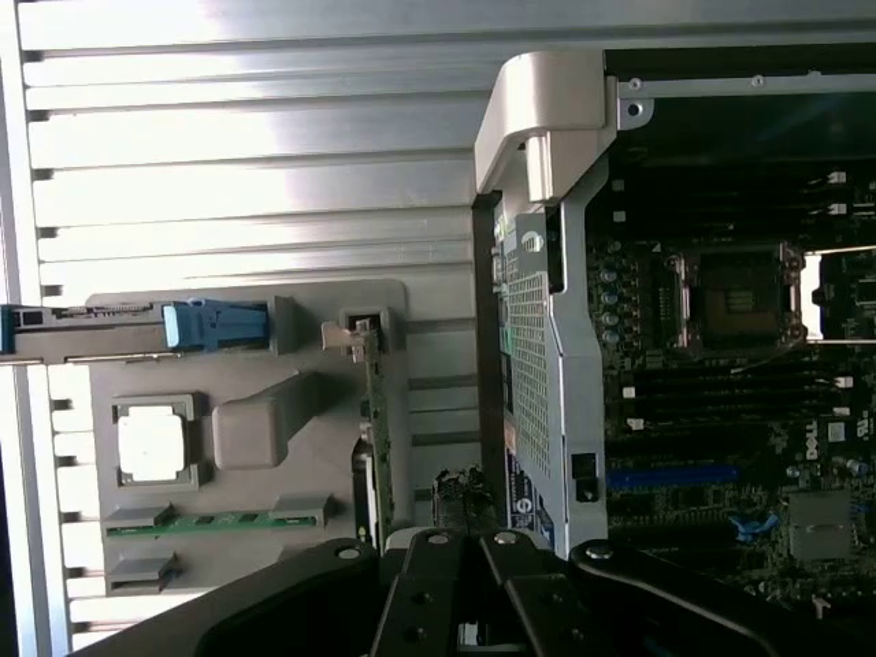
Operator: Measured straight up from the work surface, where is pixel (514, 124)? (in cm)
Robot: 15.4 centimetres.
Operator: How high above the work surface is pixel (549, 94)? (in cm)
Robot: 16.0 centimetres.
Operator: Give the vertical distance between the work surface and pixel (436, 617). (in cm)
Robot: 29.2 centimetres.
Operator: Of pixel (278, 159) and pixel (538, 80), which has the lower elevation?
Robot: Pixel (278, 159).
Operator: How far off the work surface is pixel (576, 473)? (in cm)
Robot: 15.7 centimetres.
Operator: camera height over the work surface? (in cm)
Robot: 37.1 centimetres.
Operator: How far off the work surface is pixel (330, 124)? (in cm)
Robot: 0.0 centimetres.
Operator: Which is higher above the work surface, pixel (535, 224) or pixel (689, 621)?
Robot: Pixel (689, 621).
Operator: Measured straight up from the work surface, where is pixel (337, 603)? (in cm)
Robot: 27.7 centimetres.
